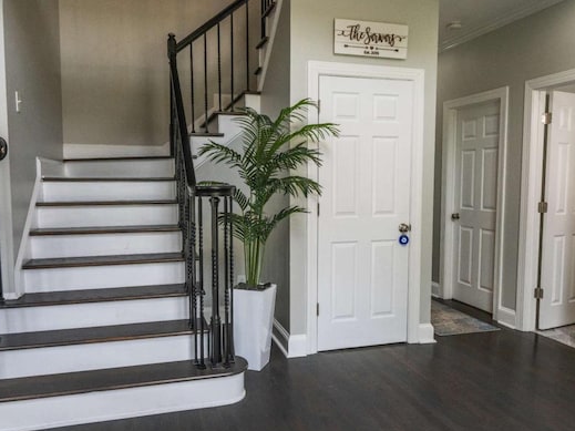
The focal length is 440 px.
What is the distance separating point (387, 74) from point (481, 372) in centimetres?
219

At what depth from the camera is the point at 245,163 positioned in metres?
2.98

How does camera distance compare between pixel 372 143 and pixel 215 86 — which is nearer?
pixel 372 143

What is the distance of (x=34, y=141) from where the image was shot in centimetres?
333

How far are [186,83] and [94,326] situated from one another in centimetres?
303

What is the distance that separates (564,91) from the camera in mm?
3835

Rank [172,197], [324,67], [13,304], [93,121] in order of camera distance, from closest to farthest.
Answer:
[13,304] → [324,67] → [172,197] → [93,121]

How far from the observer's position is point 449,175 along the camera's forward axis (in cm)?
457

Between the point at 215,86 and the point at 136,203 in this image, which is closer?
the point at 136,203

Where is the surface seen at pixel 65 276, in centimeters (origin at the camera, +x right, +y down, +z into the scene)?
(-148, 41, 292)

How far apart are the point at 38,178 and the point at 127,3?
2.34m

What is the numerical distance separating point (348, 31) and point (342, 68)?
0.82ft

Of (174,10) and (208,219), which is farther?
(174,10)

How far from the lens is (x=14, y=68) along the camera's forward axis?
9.36 ft

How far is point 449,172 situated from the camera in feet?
15.0

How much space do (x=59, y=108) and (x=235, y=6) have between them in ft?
6.72

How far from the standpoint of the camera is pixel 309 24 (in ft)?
10.1

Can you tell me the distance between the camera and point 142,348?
102 inches

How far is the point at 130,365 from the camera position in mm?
2581

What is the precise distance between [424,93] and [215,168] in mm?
1816

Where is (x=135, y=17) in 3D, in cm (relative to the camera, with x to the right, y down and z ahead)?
(-162, -211, 468)

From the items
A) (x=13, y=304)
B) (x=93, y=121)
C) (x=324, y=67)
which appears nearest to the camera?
(x=13, y=304)

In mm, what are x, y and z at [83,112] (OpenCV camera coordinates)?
(-2125, -1073, 4571)
